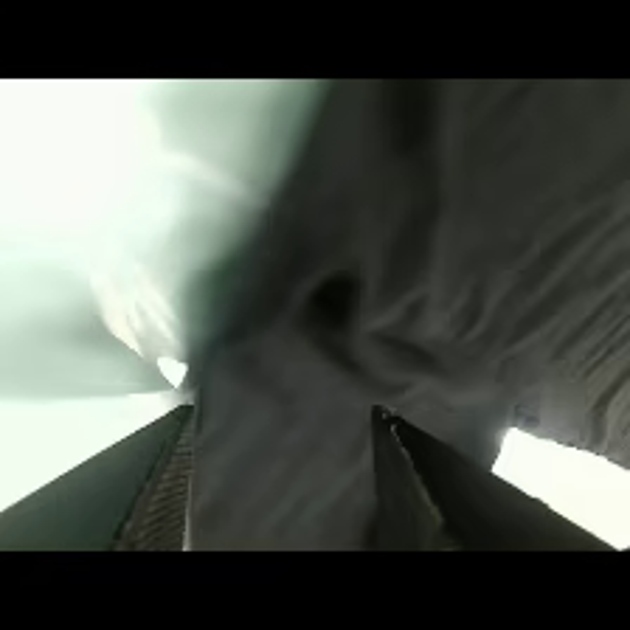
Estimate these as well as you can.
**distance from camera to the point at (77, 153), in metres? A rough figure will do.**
0.13 metres

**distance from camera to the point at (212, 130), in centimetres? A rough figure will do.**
14 centimetres

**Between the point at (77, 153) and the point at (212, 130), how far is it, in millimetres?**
29 millimetres

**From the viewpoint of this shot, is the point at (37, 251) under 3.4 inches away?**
No

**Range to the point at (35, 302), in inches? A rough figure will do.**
6 inches

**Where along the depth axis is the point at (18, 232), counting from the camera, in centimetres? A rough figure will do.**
13 centimetres

